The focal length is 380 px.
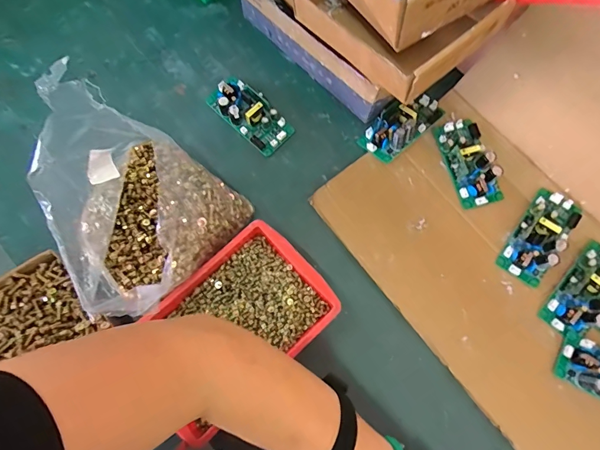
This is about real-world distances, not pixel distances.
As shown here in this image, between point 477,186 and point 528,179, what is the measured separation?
7.6 cm

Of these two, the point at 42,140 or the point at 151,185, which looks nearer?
the point at 42,140

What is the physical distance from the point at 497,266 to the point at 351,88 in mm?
284

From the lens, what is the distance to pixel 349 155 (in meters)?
0.502

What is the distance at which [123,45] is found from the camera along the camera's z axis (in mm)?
545

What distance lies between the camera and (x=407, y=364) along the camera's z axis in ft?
1.420

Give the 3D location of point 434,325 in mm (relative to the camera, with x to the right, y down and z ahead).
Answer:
(157, 117, 441)

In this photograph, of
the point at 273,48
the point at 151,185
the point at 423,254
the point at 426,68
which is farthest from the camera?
the point at 273,48

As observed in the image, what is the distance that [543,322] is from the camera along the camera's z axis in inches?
17.37

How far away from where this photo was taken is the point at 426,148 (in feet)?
1.626

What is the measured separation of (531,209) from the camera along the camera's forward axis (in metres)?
0.463

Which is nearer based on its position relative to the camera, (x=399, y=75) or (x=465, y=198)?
(x=399, y=75)

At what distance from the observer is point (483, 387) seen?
16.70 inches

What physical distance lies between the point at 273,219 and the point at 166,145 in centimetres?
15.1

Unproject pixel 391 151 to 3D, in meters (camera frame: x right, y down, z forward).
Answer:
(0.118, -0.094, 0.486)

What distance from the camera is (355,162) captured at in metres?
0.489

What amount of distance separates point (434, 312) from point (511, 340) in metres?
0.092

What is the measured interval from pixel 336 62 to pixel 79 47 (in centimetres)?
38.6

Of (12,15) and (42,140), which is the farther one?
(12,15)

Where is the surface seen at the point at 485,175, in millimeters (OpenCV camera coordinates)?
(232, -62, 473)

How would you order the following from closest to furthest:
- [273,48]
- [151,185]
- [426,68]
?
[426,68] < [151,185] < [273,48]

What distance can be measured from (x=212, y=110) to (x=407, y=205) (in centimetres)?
28.5

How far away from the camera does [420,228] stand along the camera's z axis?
1.543 ft
